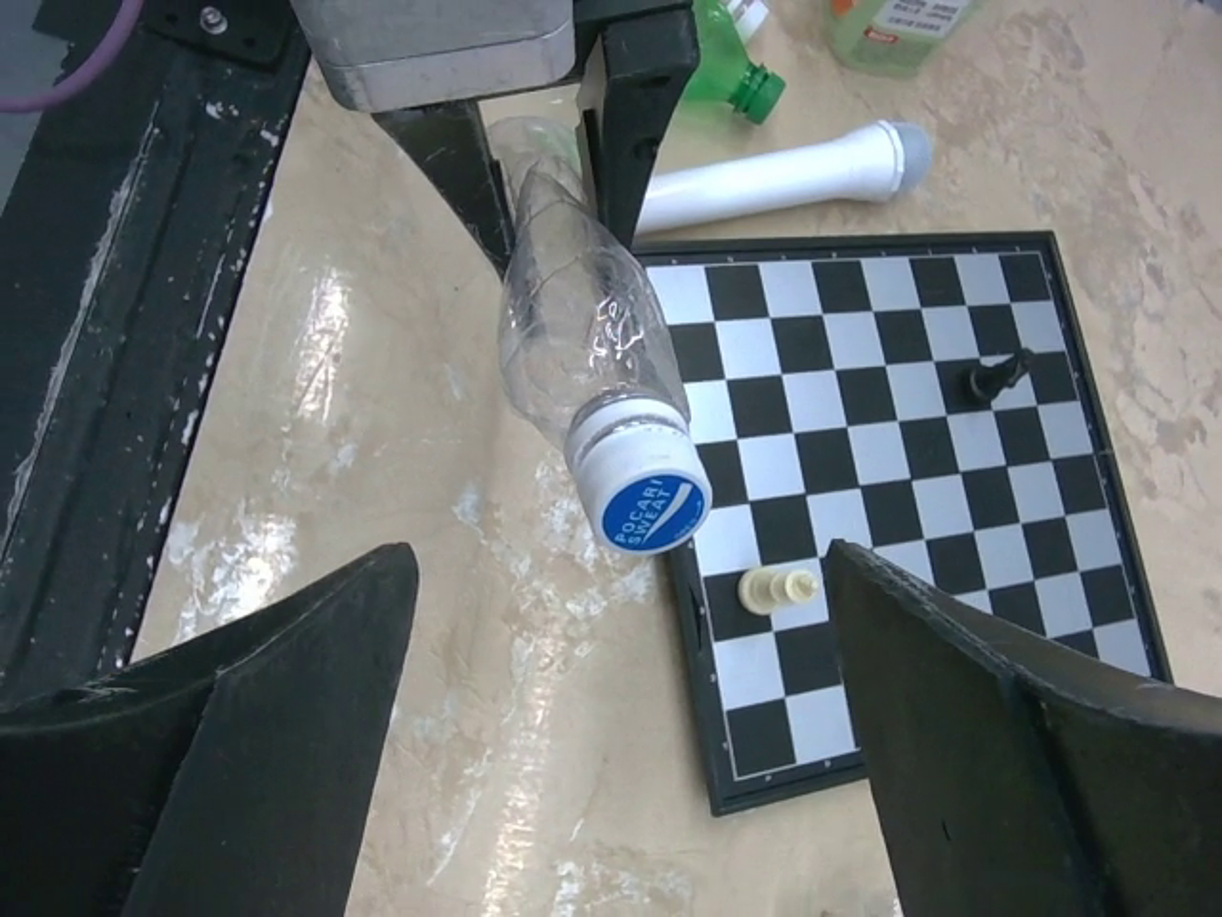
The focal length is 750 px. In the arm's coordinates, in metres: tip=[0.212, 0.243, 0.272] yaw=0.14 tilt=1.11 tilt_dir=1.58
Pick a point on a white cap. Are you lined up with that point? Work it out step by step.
White cap: pixel (634, 463)
Spot straight below the gripper: (496, 608)
Error right in the image ≈ 0.006 m
Error up in the image ≈ 0.023 m
Image right, in the arm's axes = (cos(yaw), sin(yaw)) = (cos(0.14), sin(0.14)) = (0.990, 0.140)
Image up, in the arm's axes = (-sin(yaw), cos(yaw)) = (-0.140, 0.990)
Move = error right × image right + error up × image up = 0.006 × (0.990, 0.140) + 0.023 × (-0.140, 0.990) = (0.003, 0.024) m
Goal = tip + move = (0.212, 0.243) + (0.003, 0.024) = (0.215, 0.267) m
Length of the move = √(0.003² + 0.024²) = 0.024 m
Lined up (within 0.02 m)? 0.024 ≥ 0.02, so no
